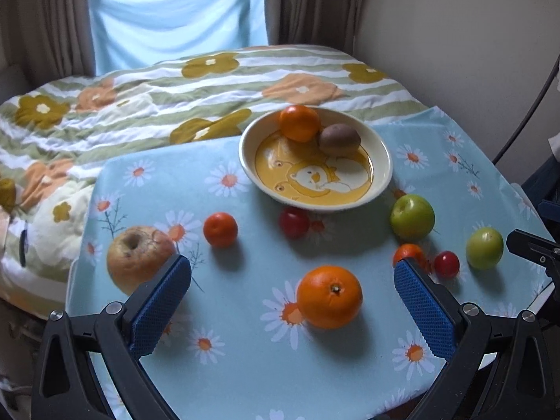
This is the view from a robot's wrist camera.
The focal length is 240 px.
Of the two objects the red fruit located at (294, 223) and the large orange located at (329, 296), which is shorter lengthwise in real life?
the red fruit
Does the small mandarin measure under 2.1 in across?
yes
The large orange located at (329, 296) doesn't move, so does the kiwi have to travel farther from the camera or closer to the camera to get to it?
closer
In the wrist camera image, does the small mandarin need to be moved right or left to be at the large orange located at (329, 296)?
right
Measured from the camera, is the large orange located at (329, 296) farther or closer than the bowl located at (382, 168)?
closer
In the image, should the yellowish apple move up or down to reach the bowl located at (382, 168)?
up
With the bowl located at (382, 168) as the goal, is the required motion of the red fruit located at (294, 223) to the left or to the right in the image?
right
